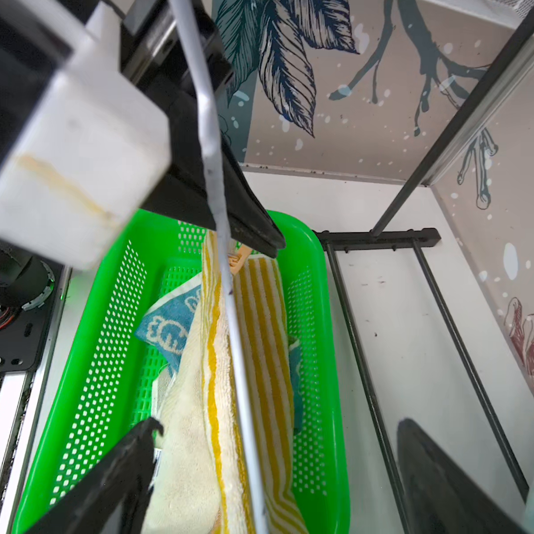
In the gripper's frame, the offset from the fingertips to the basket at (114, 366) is 18.2cm left, 15.5cm down and 18.6cm forward.
